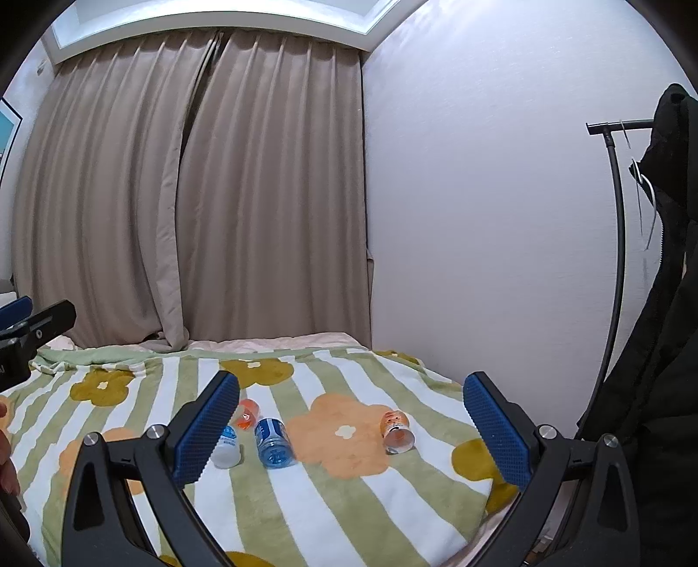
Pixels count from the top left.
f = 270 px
What is the distance between pixel 506,292 and pixel 252,488, measured point to point, in inches?
30.0 inches
Less than 50 inches between the lens and pixel 506,292? (Y/N)
Y
Measured from the camera, is pixel 243,256 farther than pixel 250,396? (Y/N)
Y
How far away does pixel 355,117 sit from the point where this was shot, in inches?
52.8 inches
For my depth test, please say which of pixel 252,488 and pixel 290,403 is the farther object.
pixel 290,403
